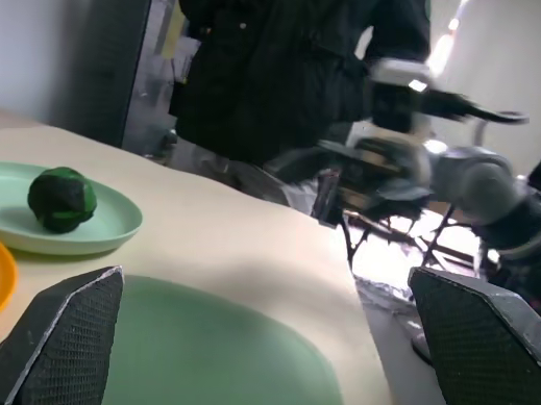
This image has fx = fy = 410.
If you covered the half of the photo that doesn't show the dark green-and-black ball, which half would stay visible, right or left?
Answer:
left
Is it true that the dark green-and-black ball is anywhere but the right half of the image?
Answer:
yes
